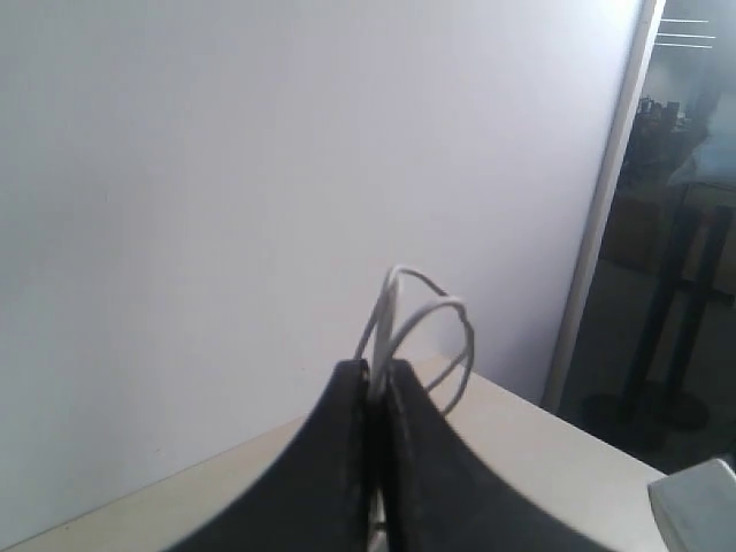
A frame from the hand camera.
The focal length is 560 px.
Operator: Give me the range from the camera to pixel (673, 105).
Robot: 2517 millimetres
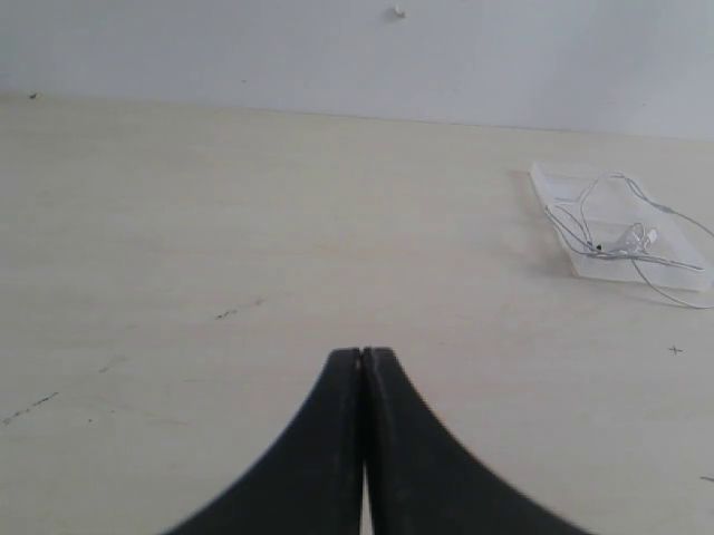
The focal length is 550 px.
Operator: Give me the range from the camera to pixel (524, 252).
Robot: 481 millimetres
